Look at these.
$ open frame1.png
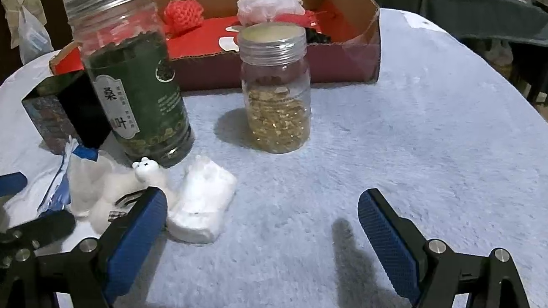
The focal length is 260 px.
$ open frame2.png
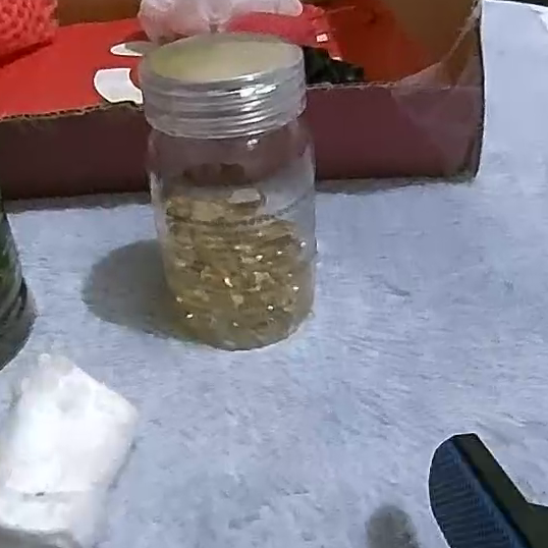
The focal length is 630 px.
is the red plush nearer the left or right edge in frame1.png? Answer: Left.
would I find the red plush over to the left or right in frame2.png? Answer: Left.
